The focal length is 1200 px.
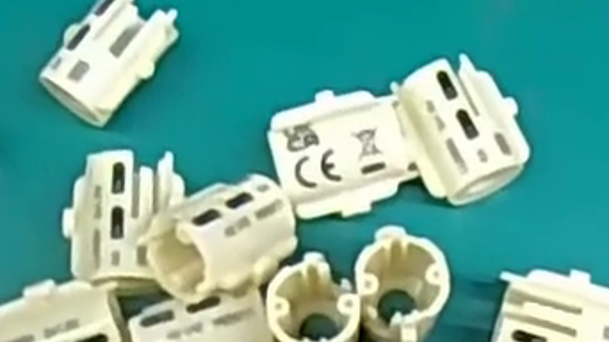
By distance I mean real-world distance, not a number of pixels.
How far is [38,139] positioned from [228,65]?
0.04 metres

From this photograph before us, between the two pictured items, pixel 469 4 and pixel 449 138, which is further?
pixel 469 4

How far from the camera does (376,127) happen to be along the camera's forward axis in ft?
0.65

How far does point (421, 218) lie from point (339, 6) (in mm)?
45

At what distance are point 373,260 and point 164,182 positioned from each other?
39 mm

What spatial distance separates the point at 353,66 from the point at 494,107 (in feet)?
0.10

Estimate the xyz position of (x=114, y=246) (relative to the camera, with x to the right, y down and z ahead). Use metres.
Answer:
(-0.030, 0.012, 0.192)

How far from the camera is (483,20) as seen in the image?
21.8 centimetres

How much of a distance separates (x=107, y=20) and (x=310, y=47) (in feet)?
0.12

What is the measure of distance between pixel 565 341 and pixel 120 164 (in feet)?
0.25

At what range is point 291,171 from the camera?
19.6 cm

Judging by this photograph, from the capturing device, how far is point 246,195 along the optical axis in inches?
7.60

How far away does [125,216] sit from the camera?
0.635ft

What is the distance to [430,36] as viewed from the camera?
8.65 inches

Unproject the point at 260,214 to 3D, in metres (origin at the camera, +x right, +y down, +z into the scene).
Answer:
(-0.007, 0.007, 0.192)

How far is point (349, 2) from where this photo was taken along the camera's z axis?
0.728 feet

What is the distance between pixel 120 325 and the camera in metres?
0.19

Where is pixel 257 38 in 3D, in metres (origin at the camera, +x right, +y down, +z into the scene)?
(-0.009, -0.024, 0.219)

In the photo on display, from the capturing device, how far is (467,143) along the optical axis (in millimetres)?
196

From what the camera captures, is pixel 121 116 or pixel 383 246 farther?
pixel 121 116

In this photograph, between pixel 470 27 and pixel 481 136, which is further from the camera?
pixel 470 27
